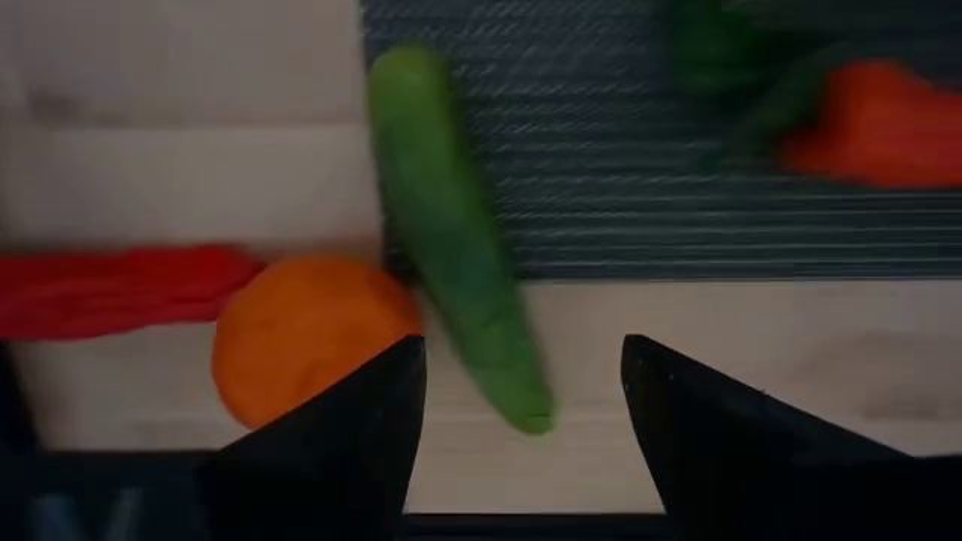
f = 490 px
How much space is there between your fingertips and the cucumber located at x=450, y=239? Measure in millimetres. The fingertips are 79 mm from the cucumber located at x=450, y=239.
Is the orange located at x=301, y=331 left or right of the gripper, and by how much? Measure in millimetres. 73 mm to the left, roughly.
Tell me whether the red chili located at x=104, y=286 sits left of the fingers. yes
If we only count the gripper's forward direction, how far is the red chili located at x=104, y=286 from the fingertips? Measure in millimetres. That'd be 79 mm.
